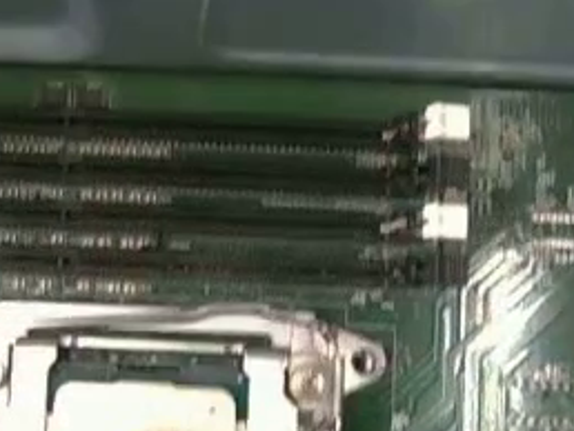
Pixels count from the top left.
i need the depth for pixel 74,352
183mm

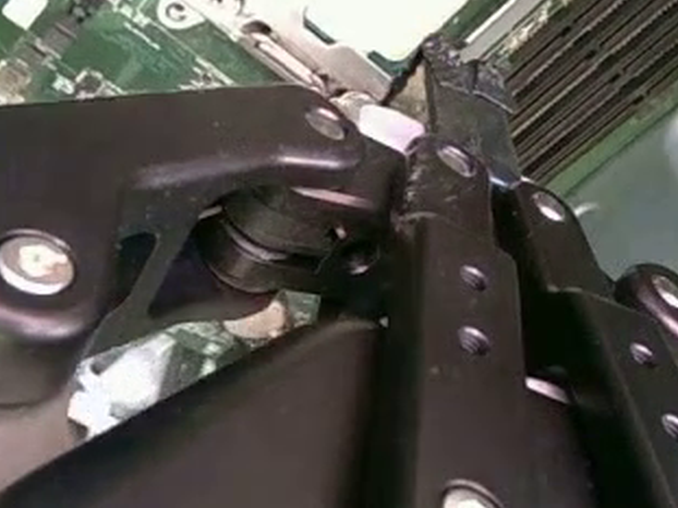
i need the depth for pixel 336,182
112mm

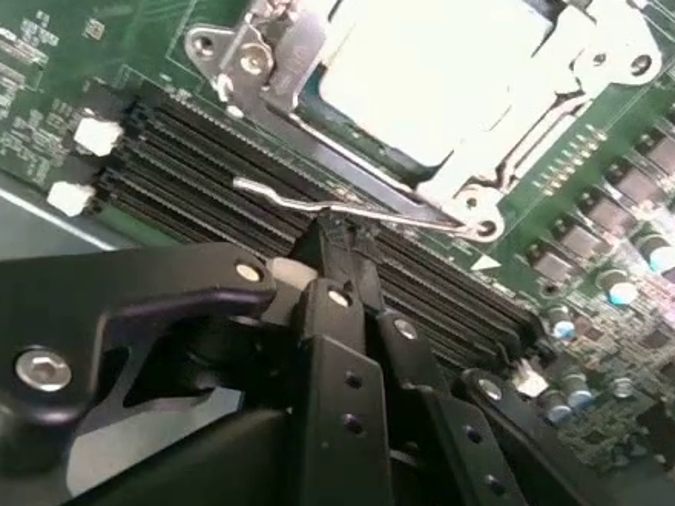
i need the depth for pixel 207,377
105mm

